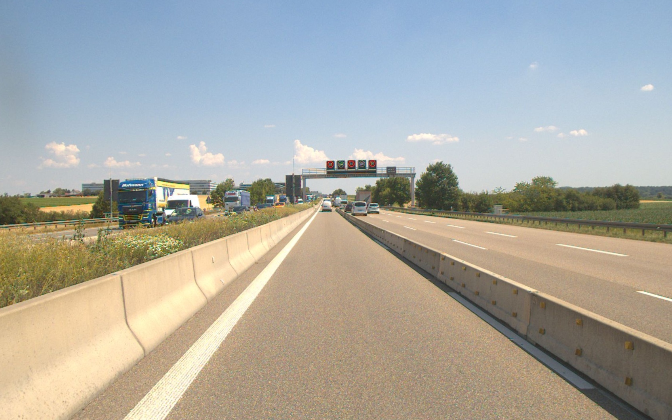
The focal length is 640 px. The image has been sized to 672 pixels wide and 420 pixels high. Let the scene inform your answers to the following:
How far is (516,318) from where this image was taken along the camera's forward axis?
8.11 meters

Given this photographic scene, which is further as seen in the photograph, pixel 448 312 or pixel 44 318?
pixel 448 312

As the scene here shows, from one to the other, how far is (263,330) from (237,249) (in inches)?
271

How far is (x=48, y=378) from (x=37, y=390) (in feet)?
0.78

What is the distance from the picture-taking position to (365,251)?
68.8 ft

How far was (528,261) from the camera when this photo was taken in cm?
1805

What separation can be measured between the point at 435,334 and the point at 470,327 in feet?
2.12

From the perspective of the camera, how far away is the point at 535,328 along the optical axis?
7373 millimetres

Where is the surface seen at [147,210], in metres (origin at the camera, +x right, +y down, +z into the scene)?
(-15.17, 0.05, 51.42)

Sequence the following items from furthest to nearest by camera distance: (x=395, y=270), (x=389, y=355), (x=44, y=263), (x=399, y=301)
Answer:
1. (x=395, y=270)
2. (x=399, y=301)
3. (x=44, y=263)
4. (x=389, y=355)

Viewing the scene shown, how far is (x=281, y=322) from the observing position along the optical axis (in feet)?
27.8

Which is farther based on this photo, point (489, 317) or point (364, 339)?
point (489, 317)

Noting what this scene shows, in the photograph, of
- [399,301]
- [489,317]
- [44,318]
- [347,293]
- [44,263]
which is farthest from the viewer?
[347,293]

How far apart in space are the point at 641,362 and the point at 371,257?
45.7 feet

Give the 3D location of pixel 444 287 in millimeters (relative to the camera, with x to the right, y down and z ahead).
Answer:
(2076, 1401, 12183)

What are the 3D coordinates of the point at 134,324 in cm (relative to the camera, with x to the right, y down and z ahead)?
(-206, 111, 653)

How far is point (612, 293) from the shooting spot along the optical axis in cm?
1141

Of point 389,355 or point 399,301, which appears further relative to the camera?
point 399,301

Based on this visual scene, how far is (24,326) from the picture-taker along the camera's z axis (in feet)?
14.1

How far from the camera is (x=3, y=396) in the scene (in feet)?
12.8

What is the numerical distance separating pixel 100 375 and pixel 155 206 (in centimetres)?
4951

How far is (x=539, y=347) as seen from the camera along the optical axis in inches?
278

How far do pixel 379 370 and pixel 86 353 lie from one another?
260cm
